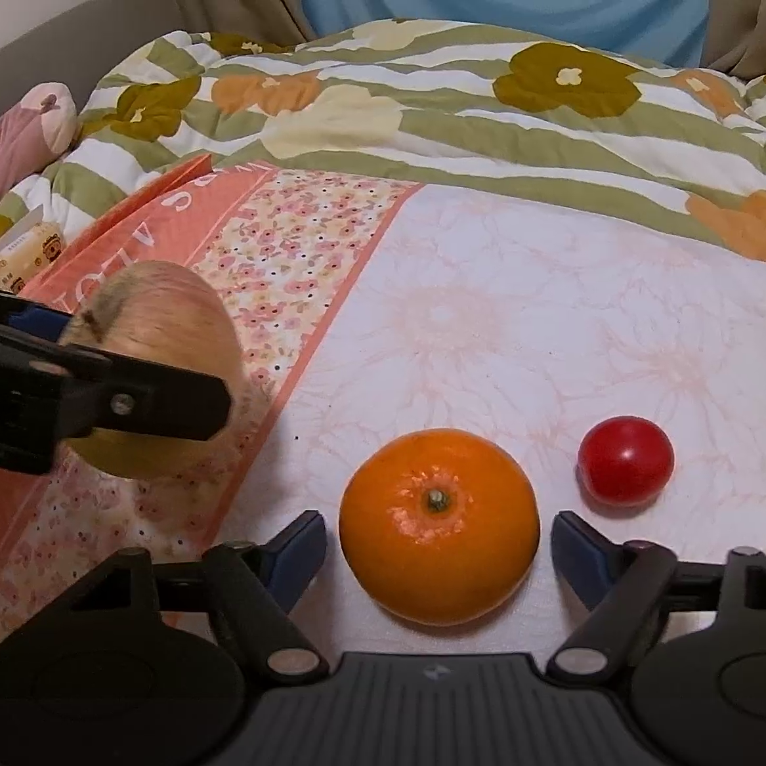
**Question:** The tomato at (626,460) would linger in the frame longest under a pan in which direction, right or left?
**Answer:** right

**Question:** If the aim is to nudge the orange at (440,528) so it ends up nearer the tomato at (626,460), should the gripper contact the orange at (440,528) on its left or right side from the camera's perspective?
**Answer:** left

